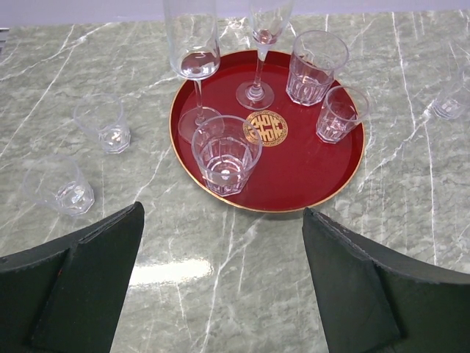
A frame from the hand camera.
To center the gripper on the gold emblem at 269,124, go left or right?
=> right
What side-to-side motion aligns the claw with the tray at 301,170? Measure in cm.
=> 10 right
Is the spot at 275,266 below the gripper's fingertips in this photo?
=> yes
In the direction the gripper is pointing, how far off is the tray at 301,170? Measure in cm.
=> 21
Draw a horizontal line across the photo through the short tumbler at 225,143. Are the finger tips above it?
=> no
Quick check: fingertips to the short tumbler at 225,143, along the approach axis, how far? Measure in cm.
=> 21
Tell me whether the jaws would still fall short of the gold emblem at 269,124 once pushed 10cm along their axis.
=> yes
